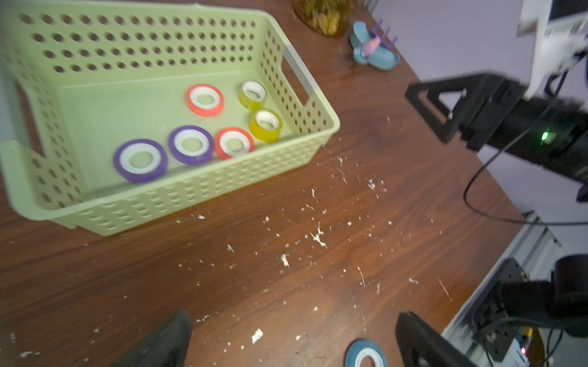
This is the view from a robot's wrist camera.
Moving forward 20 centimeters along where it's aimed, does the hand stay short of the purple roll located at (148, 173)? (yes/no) No
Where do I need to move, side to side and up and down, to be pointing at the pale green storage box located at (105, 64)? 23.6 centimeters to the left, 11.0 centimeters up
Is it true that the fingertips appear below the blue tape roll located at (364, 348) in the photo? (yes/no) No
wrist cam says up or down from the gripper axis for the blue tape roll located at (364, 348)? Down
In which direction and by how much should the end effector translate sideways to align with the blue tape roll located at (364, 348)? 8.5 centimeters to the right
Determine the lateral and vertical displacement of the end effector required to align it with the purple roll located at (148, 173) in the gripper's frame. 17.1 centimeters to the left, 0.1 centimeters up
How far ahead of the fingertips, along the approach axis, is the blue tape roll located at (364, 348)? About 8.2 centimeters
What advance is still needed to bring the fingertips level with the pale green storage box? About 23.8 centimeters
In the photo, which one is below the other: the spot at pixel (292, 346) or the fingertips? The spot at pixel (292, 346)
